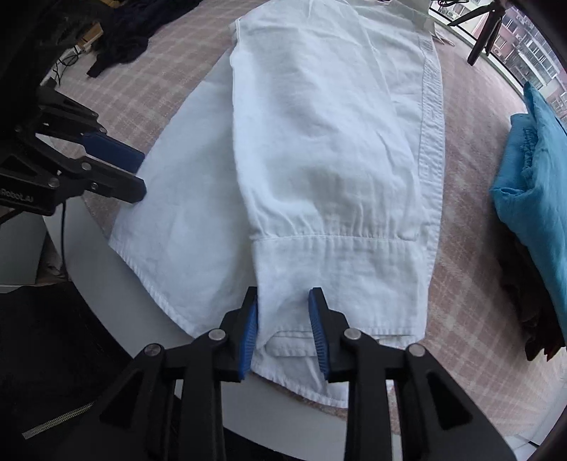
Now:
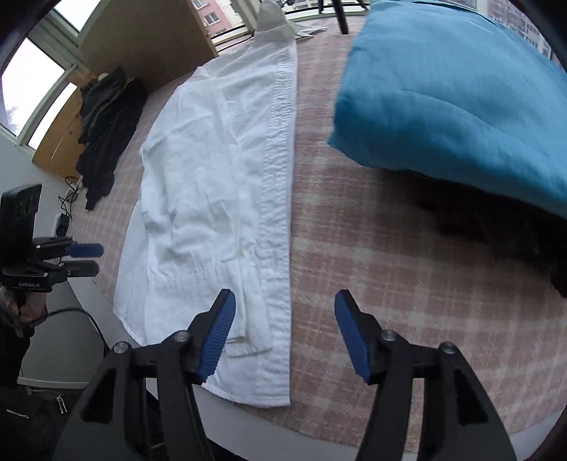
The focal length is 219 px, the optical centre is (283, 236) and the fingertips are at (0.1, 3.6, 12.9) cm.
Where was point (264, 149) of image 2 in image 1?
[420, 132]
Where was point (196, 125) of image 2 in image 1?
[340, 43]
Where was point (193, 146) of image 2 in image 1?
[338, 63]
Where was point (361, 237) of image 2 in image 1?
[469, 267]
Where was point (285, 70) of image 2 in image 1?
[433, 62]
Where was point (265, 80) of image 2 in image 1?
[414, 56]
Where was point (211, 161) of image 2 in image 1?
[368, 97]
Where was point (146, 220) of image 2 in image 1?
[238, 116]
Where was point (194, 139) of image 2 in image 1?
[338, 56]
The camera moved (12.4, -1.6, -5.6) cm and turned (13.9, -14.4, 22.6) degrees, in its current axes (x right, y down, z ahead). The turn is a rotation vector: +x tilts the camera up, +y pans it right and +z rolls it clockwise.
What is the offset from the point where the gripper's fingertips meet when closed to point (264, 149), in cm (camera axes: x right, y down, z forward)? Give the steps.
Match in image 1: (420, 132)
Lens distortion: too large to triangulate
Depth ≈ 18.3 cm
Right of the camera ≈ -1.7 cm
Down from the camera ≈ -7.7 cm
Offset = (right, down, depth) - fingertips = (-1.7, -7.7, 18.3) - (0.1, 3.6, 12.9) = (-1.8, -11.3, 5.4) cm
Between the fingers? no
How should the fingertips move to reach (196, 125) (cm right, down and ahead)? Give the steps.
Match in image 1: (340, 43)
Lens distortion: significant, but it mostly cancels in the depth
Corrected for the turn = (340, 43) rotated by (-13.9, 14.4, -22.6) degrees = (324, 99)
Disparity in x = 324 - 196 = 128 px
Pixels from centre = 324 - 283 = 41 px
Depth = (focal length × move right - pixels from centre × move ahead) / disparity = (219 × 12.4 - 41 × (-5.6)) / 128 = (2715.6 - (-229.6)) / 128 = 2945.2 / 128 = 23.0 cm
Right of the camera ≈ -10.8 cm
Down from the camera ≈ -13.8 cm
Offset = (right, down, depth) - fingertips = (-10.8, -13.8, 23.0) - (0.1, 3.6, 12.9) = (-10.9, -17.4, 10.1) cm
Between the fingers? no
